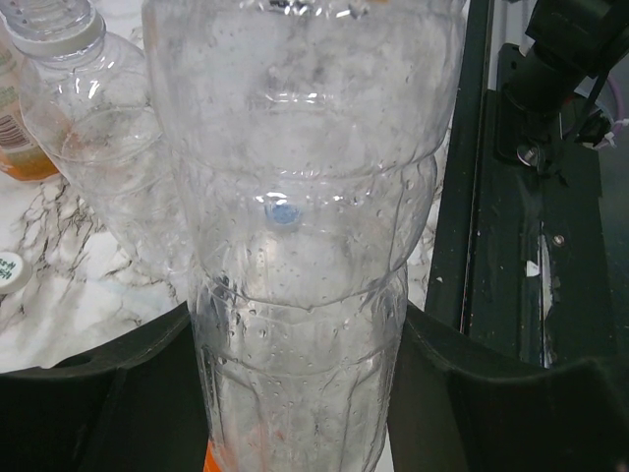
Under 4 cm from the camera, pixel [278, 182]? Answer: No
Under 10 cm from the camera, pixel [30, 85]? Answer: No
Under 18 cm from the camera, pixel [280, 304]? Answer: Yes
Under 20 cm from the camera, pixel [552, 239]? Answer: No
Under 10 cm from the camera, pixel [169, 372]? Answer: Yes
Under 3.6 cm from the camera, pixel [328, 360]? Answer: No
